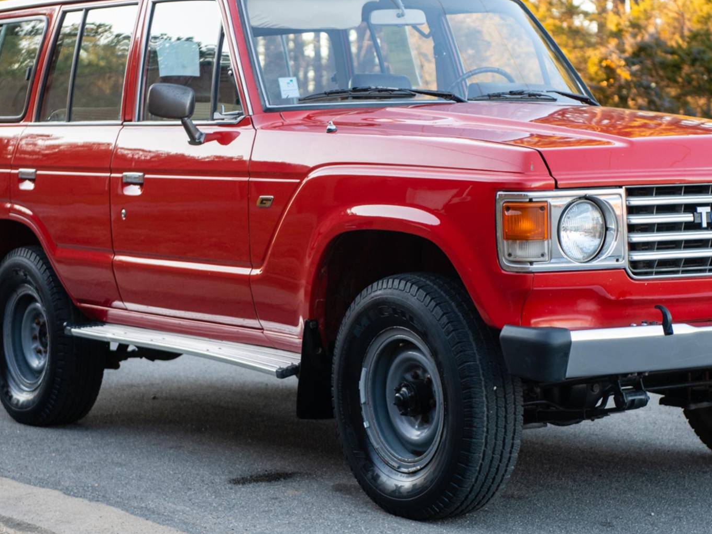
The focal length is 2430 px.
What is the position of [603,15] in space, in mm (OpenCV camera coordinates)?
(4837, -4920, 47462)

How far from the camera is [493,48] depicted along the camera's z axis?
11.5 m

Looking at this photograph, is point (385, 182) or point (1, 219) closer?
point (385, 182)

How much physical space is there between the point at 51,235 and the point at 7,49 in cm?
165

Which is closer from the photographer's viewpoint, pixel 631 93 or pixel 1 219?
pixel 1 219

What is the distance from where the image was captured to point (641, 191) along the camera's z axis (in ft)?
27.9

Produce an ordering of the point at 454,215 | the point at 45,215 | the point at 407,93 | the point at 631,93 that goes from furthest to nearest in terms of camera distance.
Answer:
the point at 631,93 > the point at 45,215 > the point at 407,93 > the point at 454,215

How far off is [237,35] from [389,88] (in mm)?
719

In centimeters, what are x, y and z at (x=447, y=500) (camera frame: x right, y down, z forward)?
(33, 85, 889)

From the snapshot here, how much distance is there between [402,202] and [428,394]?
2.54 ft

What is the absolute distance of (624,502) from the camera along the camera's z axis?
9.85 meters

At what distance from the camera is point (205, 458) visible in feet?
37.8

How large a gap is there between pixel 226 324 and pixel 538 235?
301 centimetres

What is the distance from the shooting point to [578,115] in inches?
399

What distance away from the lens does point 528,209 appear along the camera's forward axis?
322 inches

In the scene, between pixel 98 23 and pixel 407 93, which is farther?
pixel 98 23

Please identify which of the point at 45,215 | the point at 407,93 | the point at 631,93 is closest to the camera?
the point at 407,93

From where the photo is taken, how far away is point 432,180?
8.68 metres

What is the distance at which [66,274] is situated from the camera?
12.5 meters

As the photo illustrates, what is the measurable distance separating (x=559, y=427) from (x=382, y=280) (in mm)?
4075

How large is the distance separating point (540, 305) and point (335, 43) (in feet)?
9.66

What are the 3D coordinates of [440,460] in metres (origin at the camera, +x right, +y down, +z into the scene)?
(0.31, 0.71, 8.87)

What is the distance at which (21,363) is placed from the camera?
43.7 ft
